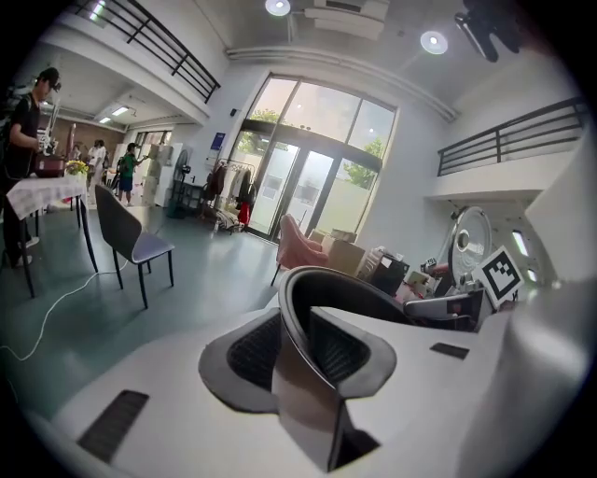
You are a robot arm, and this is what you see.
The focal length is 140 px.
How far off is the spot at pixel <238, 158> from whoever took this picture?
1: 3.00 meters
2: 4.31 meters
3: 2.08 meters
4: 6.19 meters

1

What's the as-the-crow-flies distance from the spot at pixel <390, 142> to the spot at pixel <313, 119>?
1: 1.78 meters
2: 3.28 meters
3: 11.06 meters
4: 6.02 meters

1

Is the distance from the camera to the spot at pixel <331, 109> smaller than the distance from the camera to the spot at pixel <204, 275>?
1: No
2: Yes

1

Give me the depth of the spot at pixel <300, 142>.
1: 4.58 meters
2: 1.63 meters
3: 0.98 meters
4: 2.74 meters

4

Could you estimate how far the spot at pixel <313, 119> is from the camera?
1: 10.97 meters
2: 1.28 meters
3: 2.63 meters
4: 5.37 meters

3

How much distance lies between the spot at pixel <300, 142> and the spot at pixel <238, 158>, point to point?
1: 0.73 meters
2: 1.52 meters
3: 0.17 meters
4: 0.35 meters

2

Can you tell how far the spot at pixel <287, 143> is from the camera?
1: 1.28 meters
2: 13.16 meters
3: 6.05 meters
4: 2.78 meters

4

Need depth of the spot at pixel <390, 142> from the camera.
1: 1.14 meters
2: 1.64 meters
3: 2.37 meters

3

